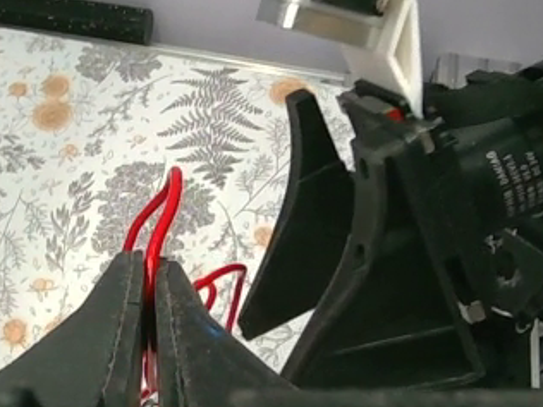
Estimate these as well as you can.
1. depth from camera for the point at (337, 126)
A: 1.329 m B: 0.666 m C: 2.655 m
B
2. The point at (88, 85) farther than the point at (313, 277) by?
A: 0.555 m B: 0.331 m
B
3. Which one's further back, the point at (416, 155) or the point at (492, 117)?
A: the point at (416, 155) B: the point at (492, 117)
B
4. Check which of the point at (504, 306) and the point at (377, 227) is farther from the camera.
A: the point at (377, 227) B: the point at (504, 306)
B
